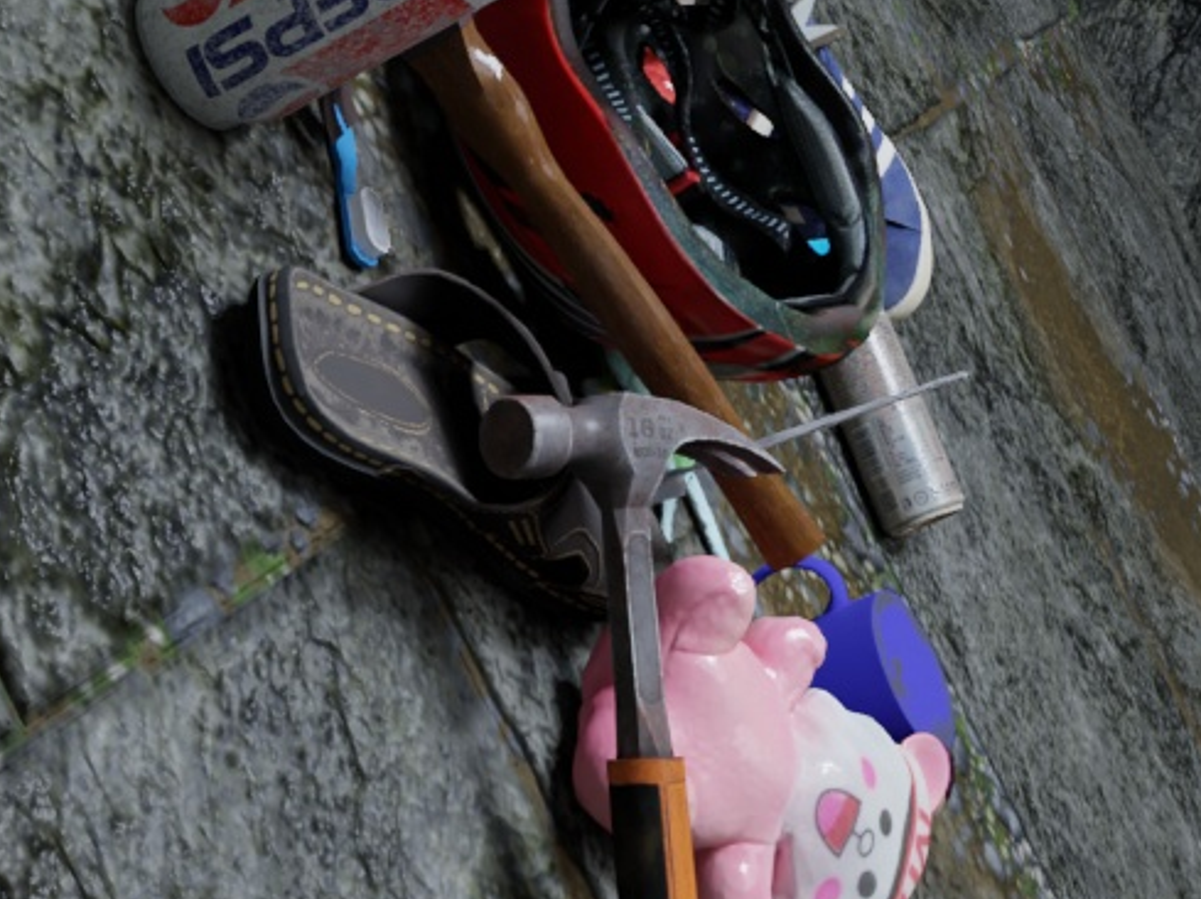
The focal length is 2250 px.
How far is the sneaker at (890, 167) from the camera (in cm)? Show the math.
Opposite edges: (818, 0), (921, 305)
Real size parallel to the image plane ≈ 21.4 cm
Size in the image = √((921 - 818)² + (305 - 0)²) = 322 px
Depth = focal length · real size / size in the image = 2250 · 21.4 / 322 = 149.5 cm
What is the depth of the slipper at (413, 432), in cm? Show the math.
Opposite edges: (253, 287), (597, 522)
Real size parallel to the image plane ≈ 16.7 cm
Size in the image = √((597 - 253)² + (522 - 287)²) = 417 px
Depth = focal length · real size / size in the image = 2250 · 16.7 / 417 = 90.1 cm
